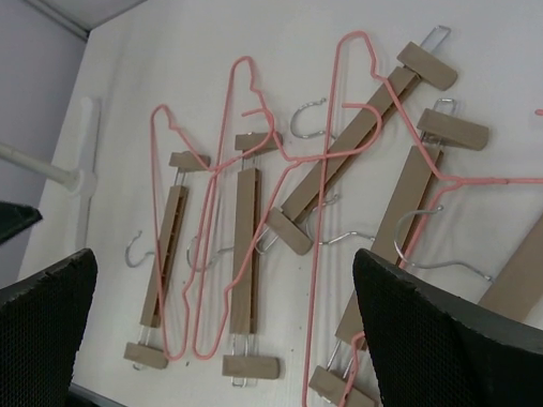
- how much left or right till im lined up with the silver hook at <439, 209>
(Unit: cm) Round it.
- From here, 18 cm right.
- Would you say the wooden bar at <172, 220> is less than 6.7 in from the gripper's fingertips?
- no
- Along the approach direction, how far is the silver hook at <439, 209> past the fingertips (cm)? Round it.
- 14 cm along the approach axis.
